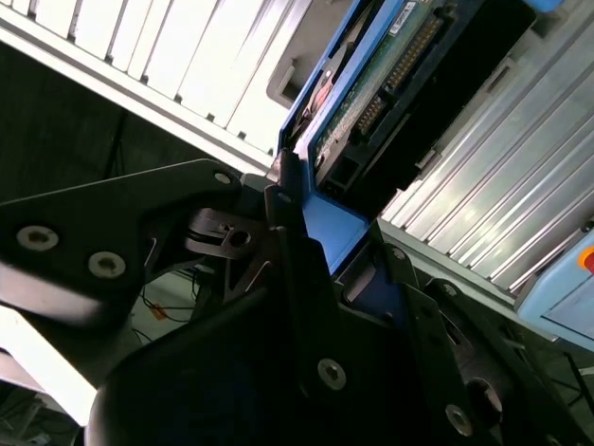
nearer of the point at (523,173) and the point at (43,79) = the point at (523,173)
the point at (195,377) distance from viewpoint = 61 mm
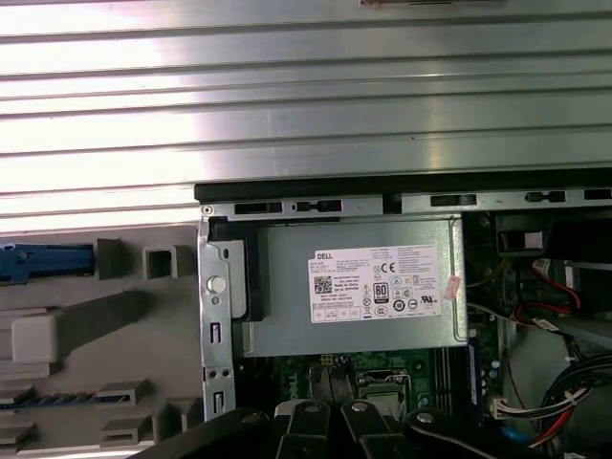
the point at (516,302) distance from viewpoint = 360 mm
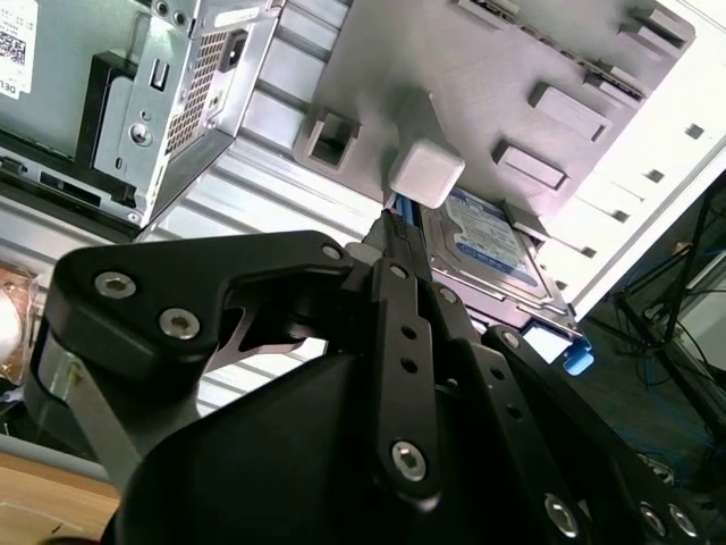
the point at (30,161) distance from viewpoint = 194 mm
